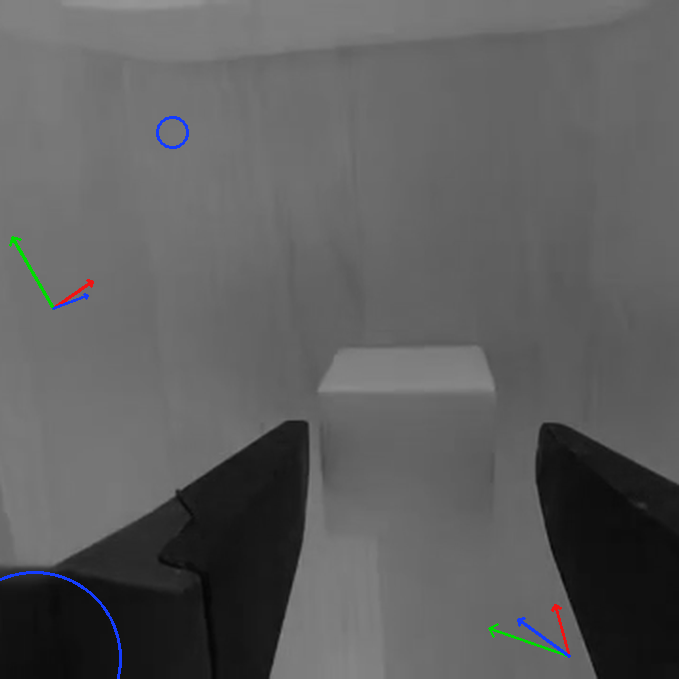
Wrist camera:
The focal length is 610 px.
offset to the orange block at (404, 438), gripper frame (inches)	left: 0.2, up: 0.2, back: 0.1
